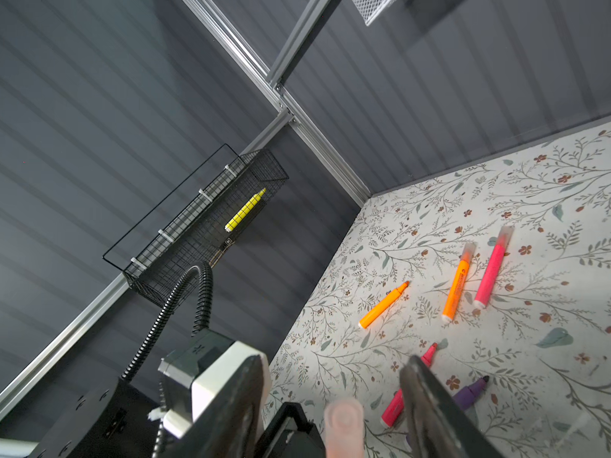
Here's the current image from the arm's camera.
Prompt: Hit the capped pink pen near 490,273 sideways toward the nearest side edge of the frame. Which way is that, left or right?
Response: right

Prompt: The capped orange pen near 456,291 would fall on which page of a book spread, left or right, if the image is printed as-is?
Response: right

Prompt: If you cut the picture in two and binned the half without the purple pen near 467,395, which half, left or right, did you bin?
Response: left

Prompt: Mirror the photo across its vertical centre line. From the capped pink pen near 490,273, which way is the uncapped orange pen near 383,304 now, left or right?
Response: right

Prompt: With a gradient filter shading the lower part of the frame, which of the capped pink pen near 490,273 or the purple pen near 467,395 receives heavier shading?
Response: the purple pen

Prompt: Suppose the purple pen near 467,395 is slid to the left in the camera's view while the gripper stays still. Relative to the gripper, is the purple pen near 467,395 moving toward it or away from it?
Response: toward it

